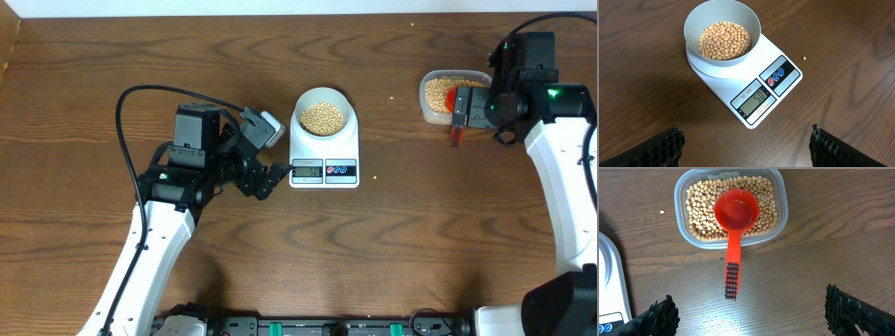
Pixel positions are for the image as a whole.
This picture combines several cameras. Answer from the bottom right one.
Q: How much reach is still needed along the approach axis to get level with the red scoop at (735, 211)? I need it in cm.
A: 15.8
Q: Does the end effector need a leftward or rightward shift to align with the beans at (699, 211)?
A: left
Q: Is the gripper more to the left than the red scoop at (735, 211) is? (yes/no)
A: no
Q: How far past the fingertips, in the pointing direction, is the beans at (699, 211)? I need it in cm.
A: 16.4
